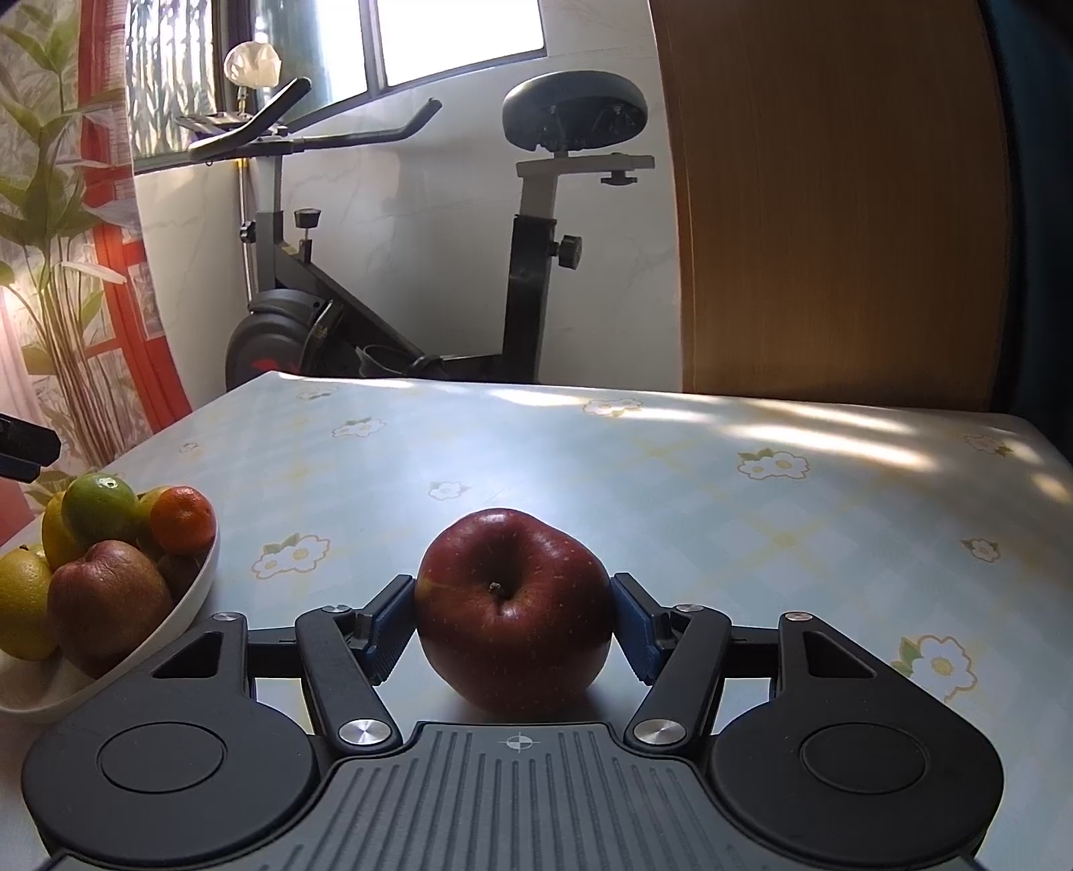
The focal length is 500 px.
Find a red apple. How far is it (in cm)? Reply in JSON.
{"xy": [513, 612], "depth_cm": 11.9}
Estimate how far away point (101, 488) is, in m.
0.187
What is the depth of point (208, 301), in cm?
111.8
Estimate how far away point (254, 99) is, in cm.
108.2
